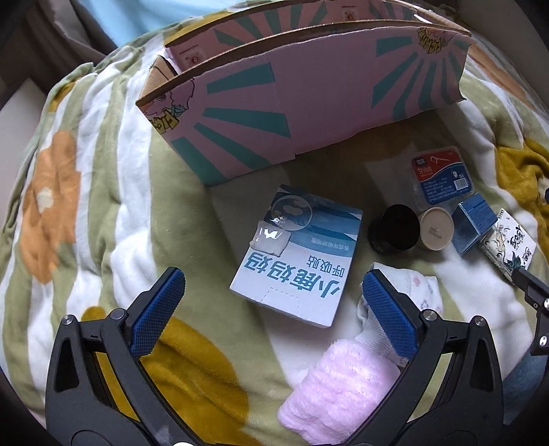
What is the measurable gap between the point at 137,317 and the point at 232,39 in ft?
0.942

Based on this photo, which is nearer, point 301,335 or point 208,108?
point 208,108

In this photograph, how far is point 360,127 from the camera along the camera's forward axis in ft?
0.551

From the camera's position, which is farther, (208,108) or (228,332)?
(228,332)

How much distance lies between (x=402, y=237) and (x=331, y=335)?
0.284 ft

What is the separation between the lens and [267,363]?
124 millimetres

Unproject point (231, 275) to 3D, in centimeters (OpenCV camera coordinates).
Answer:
(-3.3, 5.0, 15.8)

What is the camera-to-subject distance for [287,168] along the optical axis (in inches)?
7.20

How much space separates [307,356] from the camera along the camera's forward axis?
4.84 inches

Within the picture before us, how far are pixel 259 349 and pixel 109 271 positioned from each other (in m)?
0.187

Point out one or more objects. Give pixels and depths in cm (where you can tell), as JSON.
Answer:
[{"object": "black jar", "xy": [394, 230], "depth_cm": 13.3}, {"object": "red-blue packet", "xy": [440, 178], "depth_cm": 13.9}, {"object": "beige jar", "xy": [436, 227], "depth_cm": 13.0}, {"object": "pink cloth", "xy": [339, 387]}, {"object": "pink cardboard box", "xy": [308, 100]}, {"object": "blue-white carton", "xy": [298, 257]}]

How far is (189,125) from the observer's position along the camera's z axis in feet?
0.367

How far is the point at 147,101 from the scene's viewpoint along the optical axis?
87mm

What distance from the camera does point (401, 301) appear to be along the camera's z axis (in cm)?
7.3

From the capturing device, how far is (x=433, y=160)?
0.472 feet

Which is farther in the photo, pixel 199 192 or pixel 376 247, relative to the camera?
pixel 199 192

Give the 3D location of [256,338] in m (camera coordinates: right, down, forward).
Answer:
(-0.013, 0.093, 0.134)

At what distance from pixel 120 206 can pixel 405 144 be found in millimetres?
330
